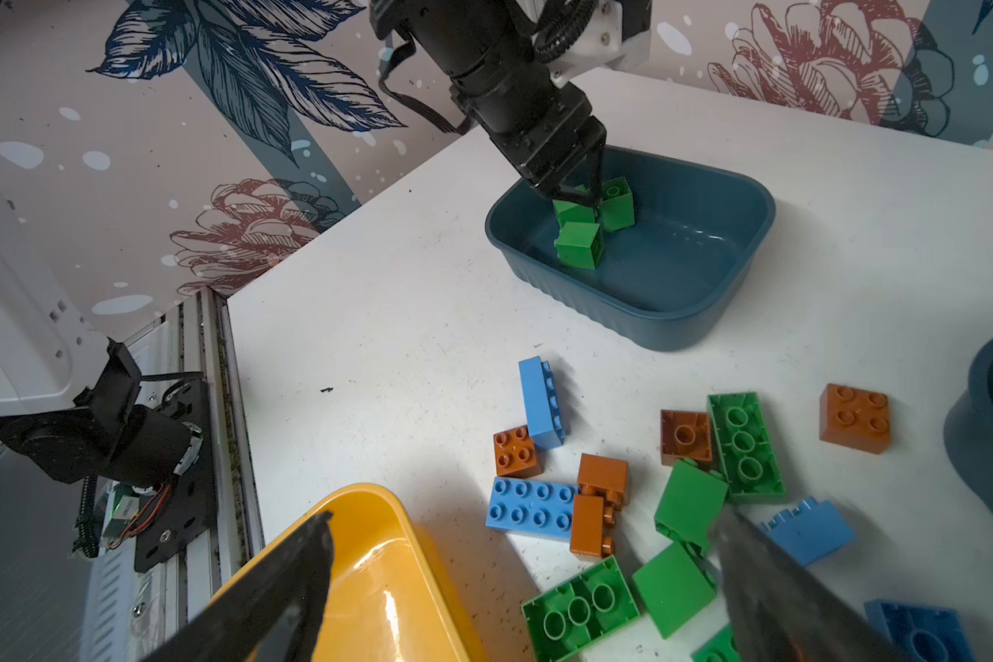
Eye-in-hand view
Seen from the camera, would moving leftward make the gripper's sideways miss of the blue lego at (x=810, y=531) worse? yes
Suppose someone at the camera is told the blue lego at (x=810, y=531) is rightward of the green brick at (x=588, y=608). Were they told the truth? yes
